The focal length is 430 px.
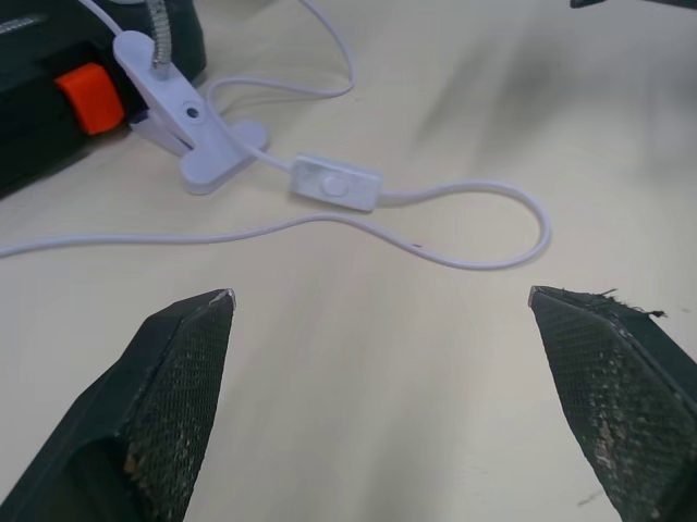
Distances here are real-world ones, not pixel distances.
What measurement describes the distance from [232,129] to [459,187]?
0.166 metres

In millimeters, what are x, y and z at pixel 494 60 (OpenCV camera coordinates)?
(147, -203, 427)

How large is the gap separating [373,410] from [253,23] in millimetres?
415

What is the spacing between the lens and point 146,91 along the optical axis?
0.944 ft

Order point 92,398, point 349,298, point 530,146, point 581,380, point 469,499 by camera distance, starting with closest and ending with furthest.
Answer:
point 92,398, point 581,380, point 469,499, point 349,298, point 530,146

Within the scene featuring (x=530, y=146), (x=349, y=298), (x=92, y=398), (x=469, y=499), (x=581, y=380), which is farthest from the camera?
(x=530, y=146)

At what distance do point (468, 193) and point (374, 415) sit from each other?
0.172 metres

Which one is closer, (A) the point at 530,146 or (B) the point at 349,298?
(B) the point at 349,298

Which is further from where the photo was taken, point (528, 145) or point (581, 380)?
point (528, 145)

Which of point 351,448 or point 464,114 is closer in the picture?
point 351,448

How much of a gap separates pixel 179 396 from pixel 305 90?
34.5cm

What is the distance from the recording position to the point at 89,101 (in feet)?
0.942

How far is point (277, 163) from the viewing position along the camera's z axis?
0.306 metres

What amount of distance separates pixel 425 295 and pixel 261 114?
0.208 meters

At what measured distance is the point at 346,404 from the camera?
205 millimetres

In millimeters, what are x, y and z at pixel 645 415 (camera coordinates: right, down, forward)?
(45, 23, 64)

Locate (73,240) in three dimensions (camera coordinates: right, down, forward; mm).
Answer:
(-170, -13, 262)

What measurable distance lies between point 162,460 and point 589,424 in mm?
74

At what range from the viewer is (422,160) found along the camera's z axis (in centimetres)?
32.0

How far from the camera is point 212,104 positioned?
35.5 centimetres

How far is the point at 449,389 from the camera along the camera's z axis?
0.211 meters

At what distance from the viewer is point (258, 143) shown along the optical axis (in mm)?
309

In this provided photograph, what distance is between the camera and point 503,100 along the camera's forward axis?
1.245 feet
